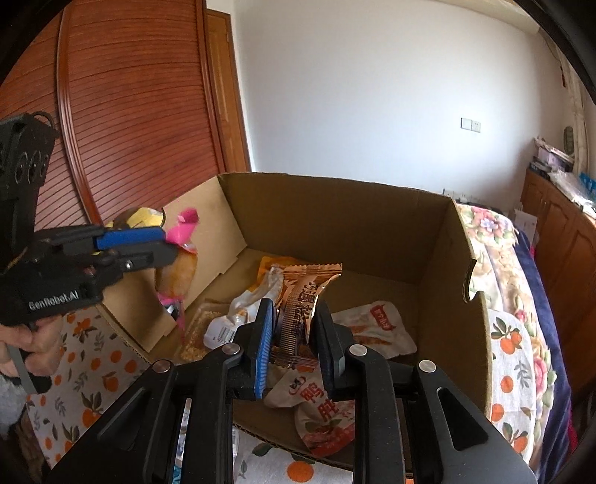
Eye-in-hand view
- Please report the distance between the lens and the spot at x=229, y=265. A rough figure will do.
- 13 inches
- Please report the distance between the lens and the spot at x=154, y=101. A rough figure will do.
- 25 inches
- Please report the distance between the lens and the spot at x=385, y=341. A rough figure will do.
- 7 inches
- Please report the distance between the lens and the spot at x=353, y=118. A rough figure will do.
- 61 inches
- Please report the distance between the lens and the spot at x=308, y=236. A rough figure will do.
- 12 inches
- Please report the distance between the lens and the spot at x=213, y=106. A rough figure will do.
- 36 inches
